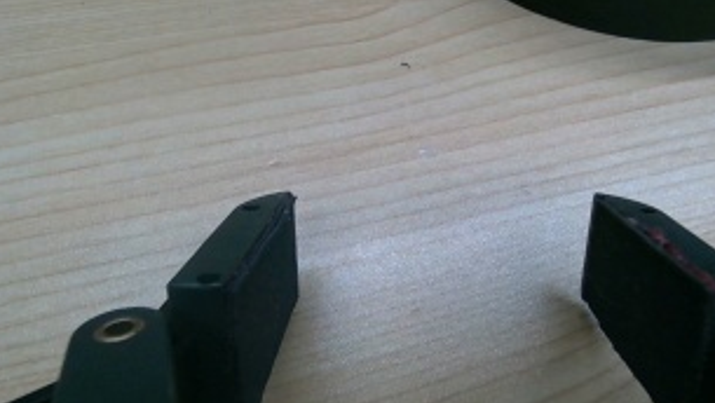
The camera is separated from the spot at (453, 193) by 4.7in.
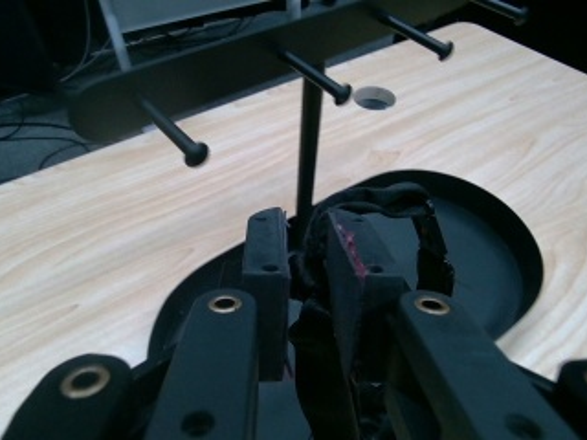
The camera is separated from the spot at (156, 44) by 70.2in.
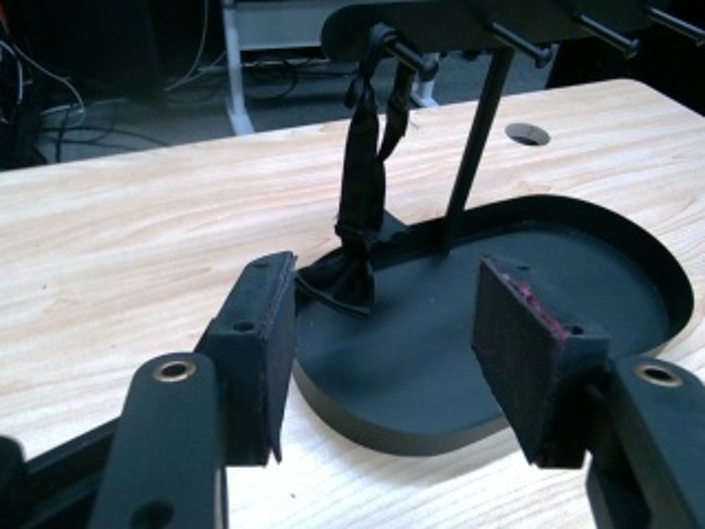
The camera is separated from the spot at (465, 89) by 79.1in.
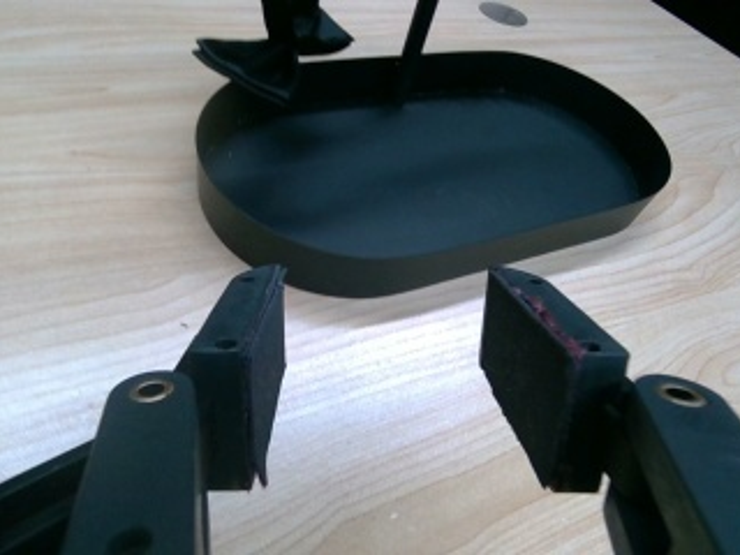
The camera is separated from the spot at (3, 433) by 6.4in.
